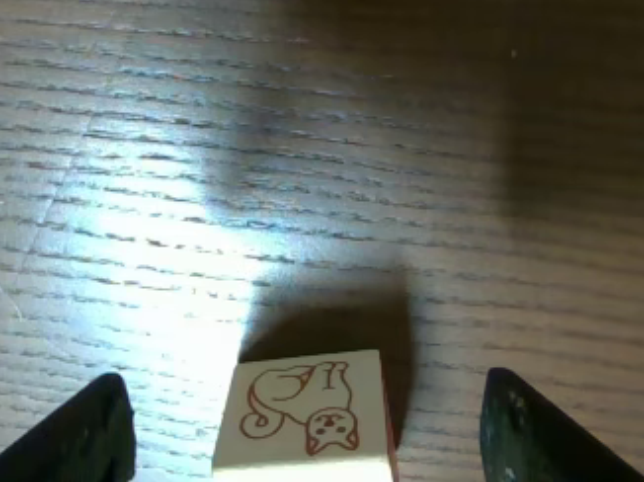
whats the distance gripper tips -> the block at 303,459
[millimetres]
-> 13 mm
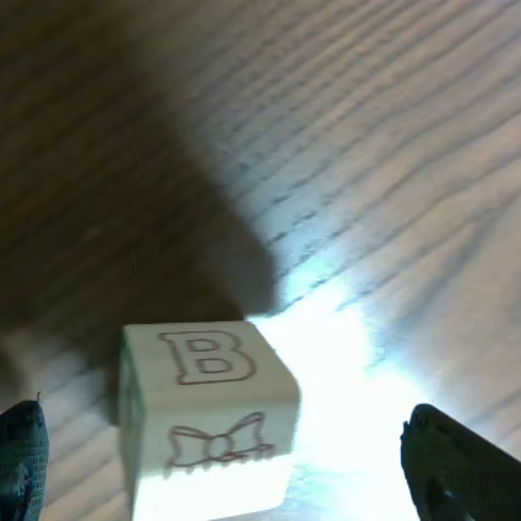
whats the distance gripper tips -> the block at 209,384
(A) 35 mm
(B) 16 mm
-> B
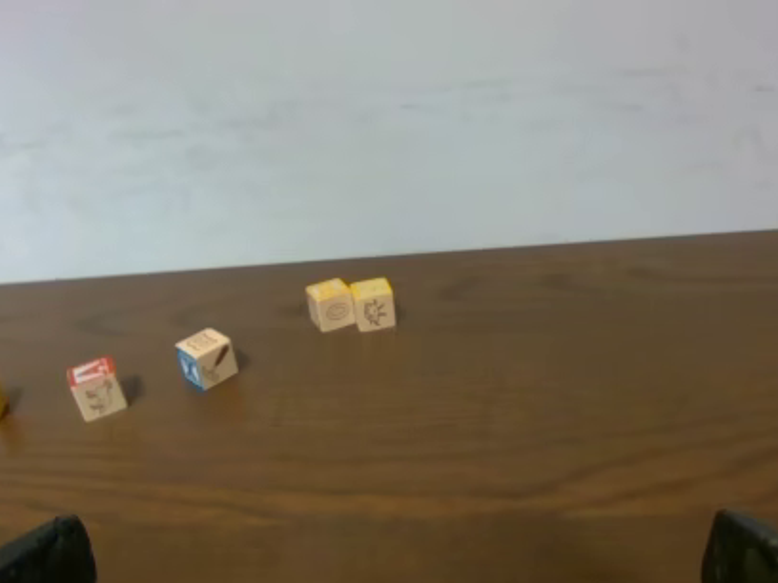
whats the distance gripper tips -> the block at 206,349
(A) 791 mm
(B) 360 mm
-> B
